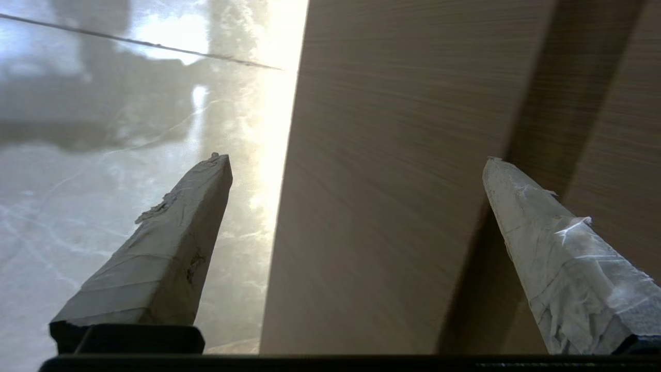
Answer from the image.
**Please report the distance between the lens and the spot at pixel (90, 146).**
~0.456 m

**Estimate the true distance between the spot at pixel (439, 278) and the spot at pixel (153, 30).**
~0.475 m

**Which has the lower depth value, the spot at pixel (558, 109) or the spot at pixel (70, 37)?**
the spot at pixel (558, 109)

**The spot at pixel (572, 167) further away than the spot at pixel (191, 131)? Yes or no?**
no

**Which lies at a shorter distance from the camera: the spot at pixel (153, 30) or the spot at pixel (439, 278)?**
the spot at pixel (439, 278)

